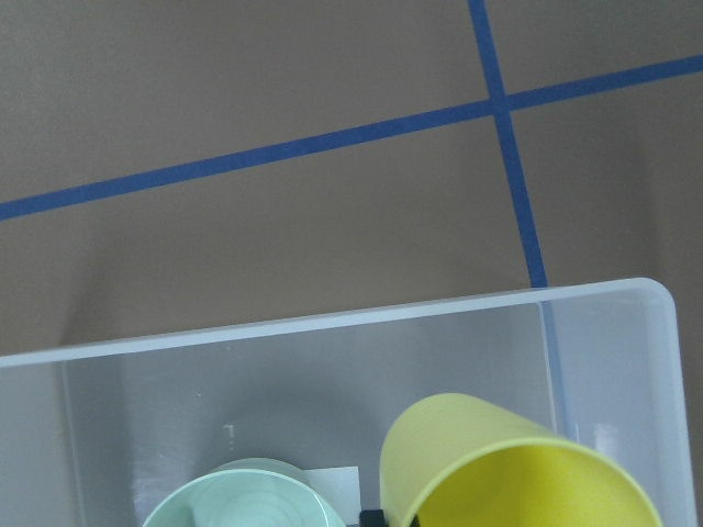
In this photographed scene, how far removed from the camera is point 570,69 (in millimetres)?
313

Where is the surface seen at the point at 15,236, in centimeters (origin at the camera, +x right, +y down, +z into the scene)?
(-20.1, -1.8, 30.4)

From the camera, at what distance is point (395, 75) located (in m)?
0.310

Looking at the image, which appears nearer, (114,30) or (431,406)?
(431,406)

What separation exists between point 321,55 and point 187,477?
0.267 meters

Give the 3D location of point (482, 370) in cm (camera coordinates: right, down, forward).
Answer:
(8.0, 6.4, 31.2)

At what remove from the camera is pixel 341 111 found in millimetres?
309

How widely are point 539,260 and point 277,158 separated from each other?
0.172 metres

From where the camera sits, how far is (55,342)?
30.5 centimetres

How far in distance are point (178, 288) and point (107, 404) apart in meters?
0.082

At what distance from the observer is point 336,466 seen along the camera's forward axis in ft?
1.017

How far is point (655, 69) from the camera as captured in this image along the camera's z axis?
31.5 centimetres

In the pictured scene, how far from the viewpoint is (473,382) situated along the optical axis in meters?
0.312

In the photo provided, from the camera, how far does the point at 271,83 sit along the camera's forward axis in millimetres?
308

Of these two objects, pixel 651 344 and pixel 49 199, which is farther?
pixel 49 199

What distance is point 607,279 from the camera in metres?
0.315

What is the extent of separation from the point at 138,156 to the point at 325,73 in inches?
4.83

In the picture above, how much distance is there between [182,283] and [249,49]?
0.146m

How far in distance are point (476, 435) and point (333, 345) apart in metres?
0.136

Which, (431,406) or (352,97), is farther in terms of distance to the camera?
(352,97)

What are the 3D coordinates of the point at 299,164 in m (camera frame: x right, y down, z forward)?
(-0.032, -0.062, 0.309)
